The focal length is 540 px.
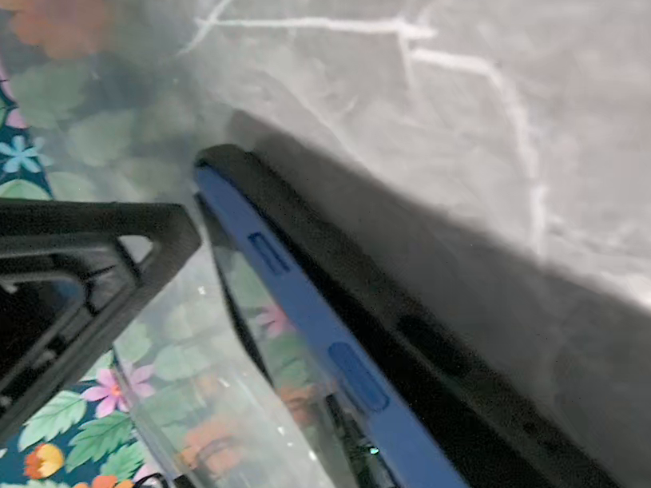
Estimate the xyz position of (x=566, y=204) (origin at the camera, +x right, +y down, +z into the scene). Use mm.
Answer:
(35, -6, 74)

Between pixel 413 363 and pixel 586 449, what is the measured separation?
1.38 inches

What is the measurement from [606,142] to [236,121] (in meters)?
0.12

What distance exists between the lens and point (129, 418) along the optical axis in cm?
75.8

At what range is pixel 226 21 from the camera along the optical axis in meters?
0.16

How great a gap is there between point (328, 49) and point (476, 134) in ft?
0.14

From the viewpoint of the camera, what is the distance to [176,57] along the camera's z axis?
197mm

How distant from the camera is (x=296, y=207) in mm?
141

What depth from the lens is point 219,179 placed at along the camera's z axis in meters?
0.15

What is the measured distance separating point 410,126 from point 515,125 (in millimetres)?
26

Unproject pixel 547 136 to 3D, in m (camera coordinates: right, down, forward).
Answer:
(0.032, -0.015, 0.075)

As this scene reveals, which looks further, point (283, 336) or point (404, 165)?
point (283, 336)

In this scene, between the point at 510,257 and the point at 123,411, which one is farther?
the point at 123,411

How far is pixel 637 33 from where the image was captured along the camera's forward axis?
5.9 centimetres

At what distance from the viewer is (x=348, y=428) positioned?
10.9cm

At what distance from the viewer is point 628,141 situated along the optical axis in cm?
6.3

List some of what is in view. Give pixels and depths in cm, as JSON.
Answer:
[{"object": "black case", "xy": [482, 426], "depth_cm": 8.8}]

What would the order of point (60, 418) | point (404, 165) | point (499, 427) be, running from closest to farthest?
point (499, 427) → point (404, 165) → point (60, 418)
